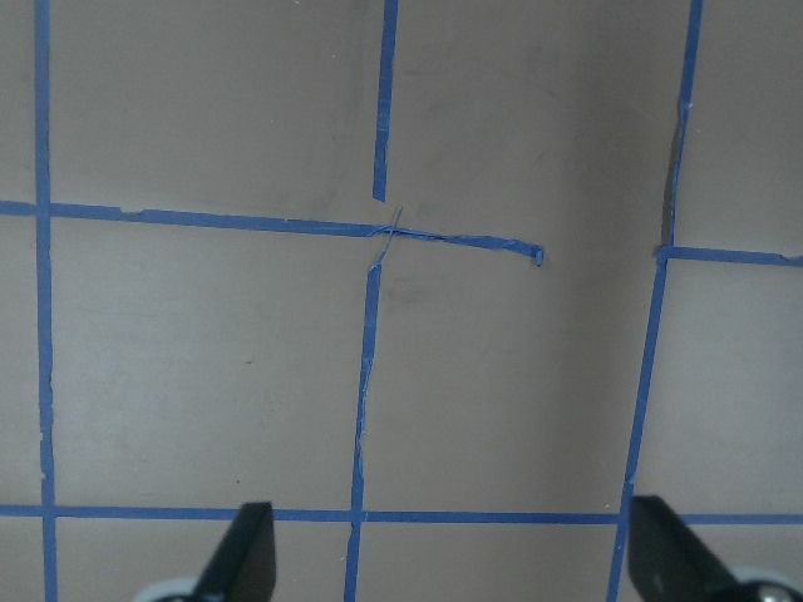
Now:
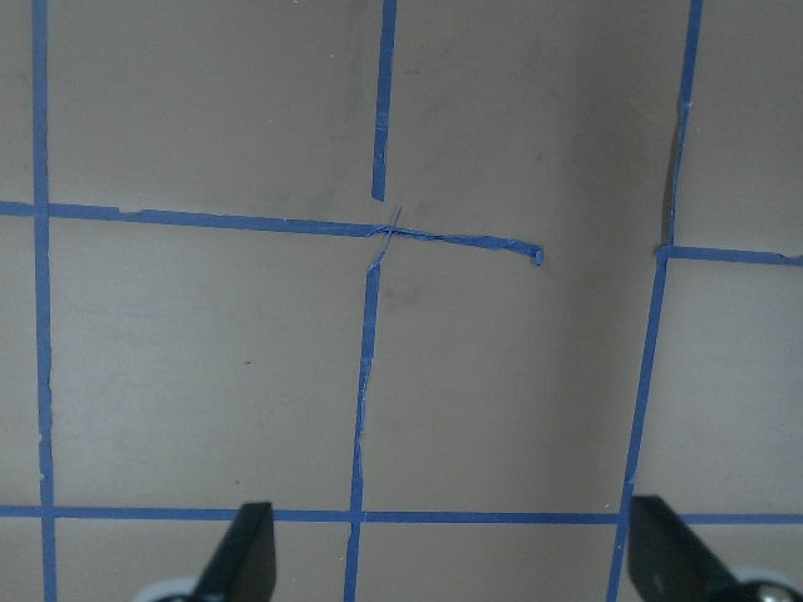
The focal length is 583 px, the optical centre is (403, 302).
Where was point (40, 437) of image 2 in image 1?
[42, 436]
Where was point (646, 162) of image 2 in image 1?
[647, 163]
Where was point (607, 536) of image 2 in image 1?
[608, 536]
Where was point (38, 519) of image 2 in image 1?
[39, 519]
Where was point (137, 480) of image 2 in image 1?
[138, 480]
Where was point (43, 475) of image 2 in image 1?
[44, 475]
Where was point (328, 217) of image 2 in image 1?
[329, 217]
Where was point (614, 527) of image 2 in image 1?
[614, 527]
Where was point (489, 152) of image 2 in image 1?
[490, 152]
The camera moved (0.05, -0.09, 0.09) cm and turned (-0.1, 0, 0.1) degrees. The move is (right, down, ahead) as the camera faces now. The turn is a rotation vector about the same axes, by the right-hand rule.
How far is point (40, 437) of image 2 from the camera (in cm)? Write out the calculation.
Match in image 1: (42, 436)
Lens distortion: small
With the camera's turn undone = (42, 436) rotated by (0.1, 0, -0.1) degrees = (42, 436)
Disparity in x = 42 - 40 = 2 px, too small to triangulate
Estimated depth ≈ 44.8 cm
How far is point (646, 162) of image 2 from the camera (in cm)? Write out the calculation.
Match in image 1: (647, 163)
Lens distortion: small
With the camera's turn undone = (647, 163) rotated by (0.1, 0, -0.1) degrees = (647, 161)
Disparity in x = 647 - 646 = 1 px, too small to triangulate
Estimated depth ≈ 46.2 cm
